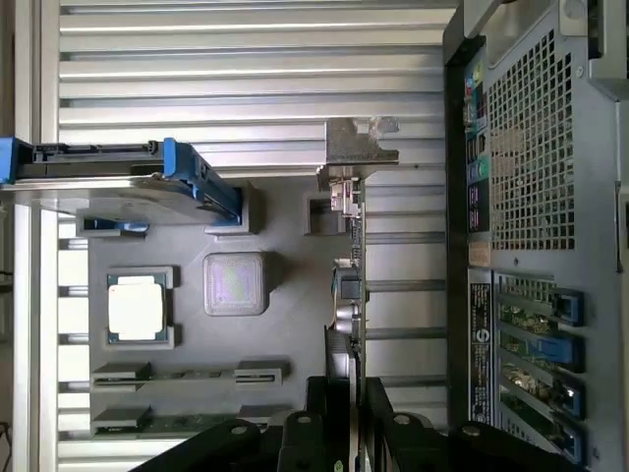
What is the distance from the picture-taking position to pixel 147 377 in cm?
30.0

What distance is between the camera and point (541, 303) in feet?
0.695

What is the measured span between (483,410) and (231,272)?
235mm

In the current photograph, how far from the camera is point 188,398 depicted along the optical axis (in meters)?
0.304

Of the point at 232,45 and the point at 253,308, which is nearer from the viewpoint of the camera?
the point at 253,308

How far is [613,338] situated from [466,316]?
13.9cm

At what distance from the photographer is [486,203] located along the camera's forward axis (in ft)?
0.877

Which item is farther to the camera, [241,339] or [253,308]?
[241,339]

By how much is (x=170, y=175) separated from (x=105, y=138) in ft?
0.702

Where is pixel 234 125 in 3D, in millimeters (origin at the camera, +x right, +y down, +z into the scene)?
(-66, -96, 320)

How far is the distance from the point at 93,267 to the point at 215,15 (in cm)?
23.3

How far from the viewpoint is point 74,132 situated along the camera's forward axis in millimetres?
325

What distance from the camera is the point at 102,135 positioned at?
324 millimetres

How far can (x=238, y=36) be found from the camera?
0.322 m

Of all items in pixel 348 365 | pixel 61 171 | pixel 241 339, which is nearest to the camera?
pixel 348 365

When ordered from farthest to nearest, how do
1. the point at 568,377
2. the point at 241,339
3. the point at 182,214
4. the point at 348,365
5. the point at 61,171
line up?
the point at 241,339
the point at 182,214
the point at 568,377
the point at 61,171
the point at 348,365

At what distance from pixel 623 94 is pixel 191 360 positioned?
0.314 metres

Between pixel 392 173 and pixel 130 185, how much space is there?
0.694ft

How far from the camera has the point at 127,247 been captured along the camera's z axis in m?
0.313

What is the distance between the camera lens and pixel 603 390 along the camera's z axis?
0.165 m

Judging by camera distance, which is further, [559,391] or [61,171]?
[559,391]

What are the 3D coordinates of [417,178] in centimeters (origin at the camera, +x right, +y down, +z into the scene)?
(8.5, -5.1, 31.7)

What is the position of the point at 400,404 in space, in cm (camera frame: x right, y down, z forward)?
(7.1, 13.3, 31.3)
